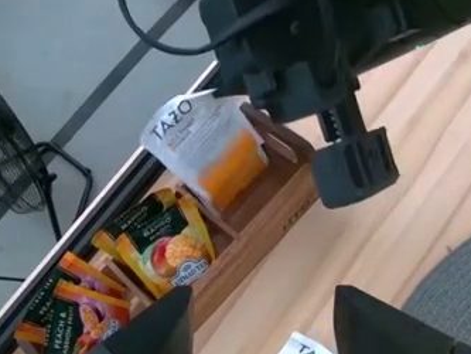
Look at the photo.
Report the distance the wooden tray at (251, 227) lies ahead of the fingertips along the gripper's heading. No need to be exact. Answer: About 207 mm, forward only.
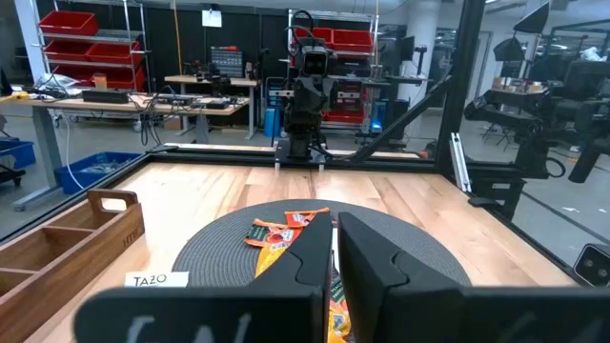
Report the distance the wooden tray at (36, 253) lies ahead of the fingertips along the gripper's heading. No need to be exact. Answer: About 201 mm, forward only.
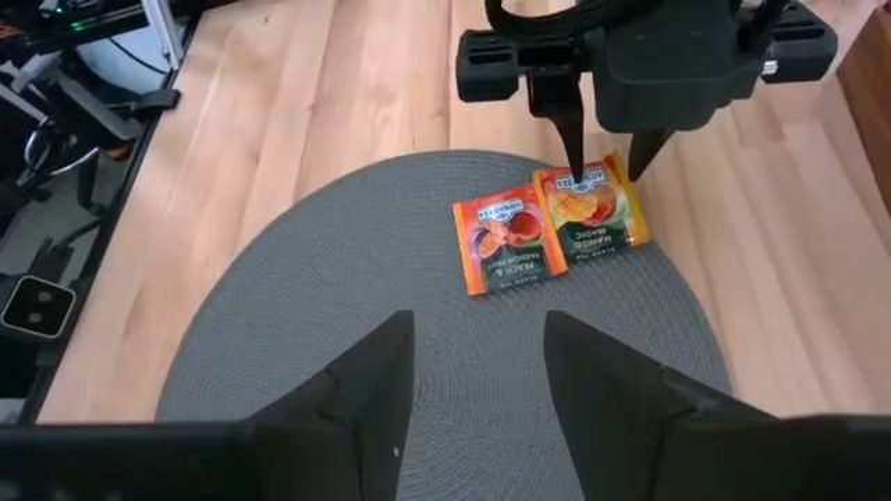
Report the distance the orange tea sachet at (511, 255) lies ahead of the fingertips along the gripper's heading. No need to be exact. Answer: About 187 mm, forward only.
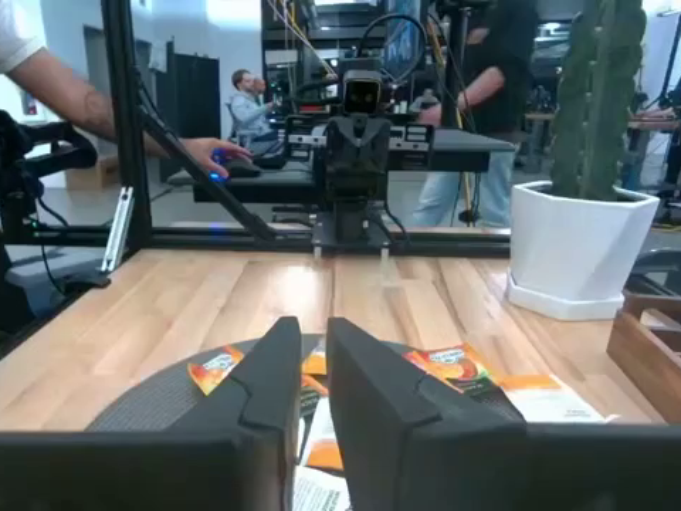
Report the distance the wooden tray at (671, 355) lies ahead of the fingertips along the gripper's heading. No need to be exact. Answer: About 218 mm, forward only.
